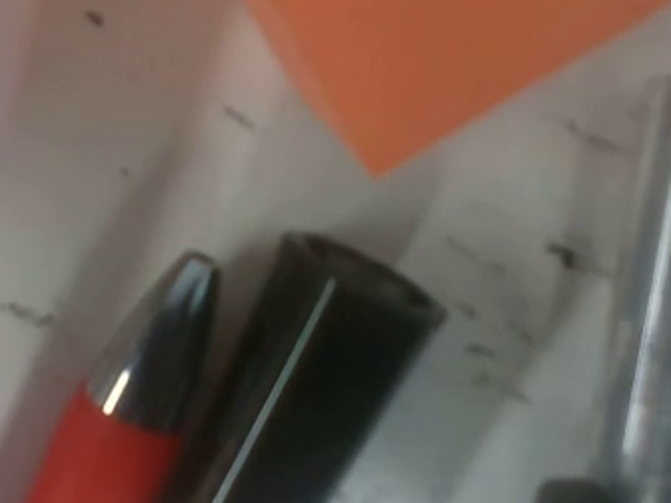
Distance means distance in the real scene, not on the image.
For the log: distance between point [6, 358] and point [8, 298]? about 0.006 m
Tell me the distance from the camera to point [662, 502]. about 0.110 m
Which of point [246, 298] and point [508, 26] is the camera farther from? point [246, 298]
What's the distance from my viewpoint to point [92, 196]? about 0.114 m
Need depth of point [8, 298] from the camera. about 0.115 m
Does point [128, 336] sit beyond the 0.23 m mark from the camera? Return a boolean. false
Point [6, 358] — depth? about 0.116 m
Calculate the distance from point [246, 298] to point [92, 196]. about 0.018 m
